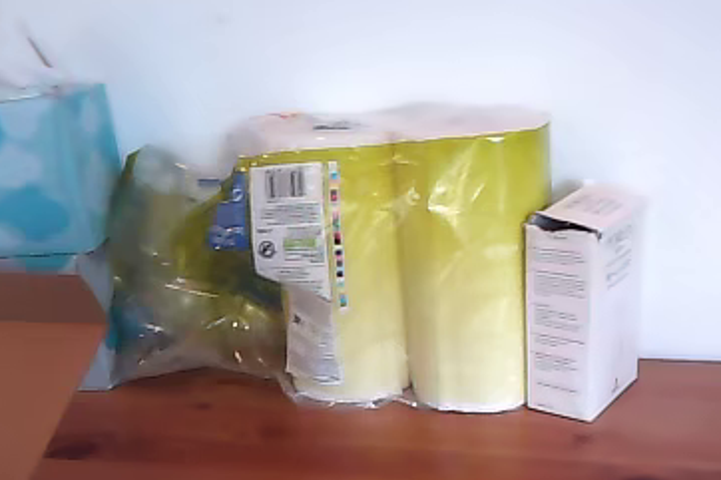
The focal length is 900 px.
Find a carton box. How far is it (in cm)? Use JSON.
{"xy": [582, 240], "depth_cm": 61.8}
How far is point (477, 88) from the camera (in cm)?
71.4
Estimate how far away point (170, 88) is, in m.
0.770
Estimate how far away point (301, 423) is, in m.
0.703
